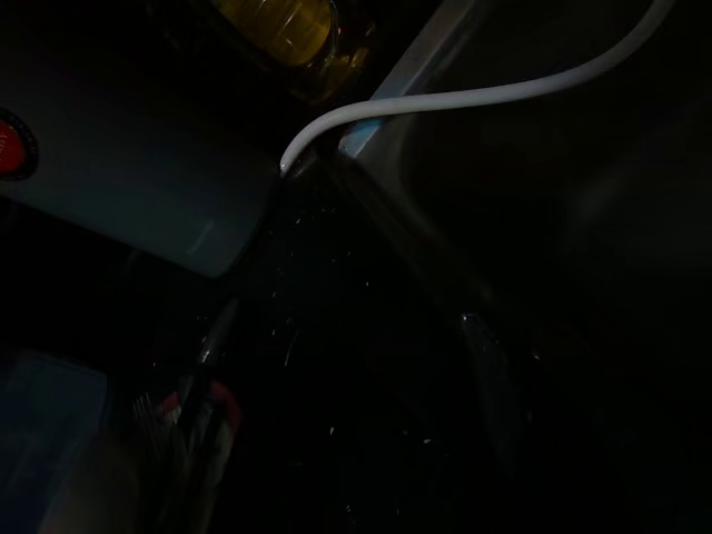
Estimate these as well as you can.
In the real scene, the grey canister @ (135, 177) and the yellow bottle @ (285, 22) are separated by 15.8 centimeters, point to point.
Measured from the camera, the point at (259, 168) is 32.9 centimeters away.
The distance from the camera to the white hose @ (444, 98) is 29.6 centimeters.
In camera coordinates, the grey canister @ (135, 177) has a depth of 28.3 centimeters.
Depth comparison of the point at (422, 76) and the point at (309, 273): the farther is the point at (422, 76).
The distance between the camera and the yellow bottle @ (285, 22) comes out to 33.1 centimeters.
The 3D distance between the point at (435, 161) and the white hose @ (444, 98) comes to 4.1 centimeters.
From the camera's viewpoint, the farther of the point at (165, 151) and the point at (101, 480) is the point at (165, 151).
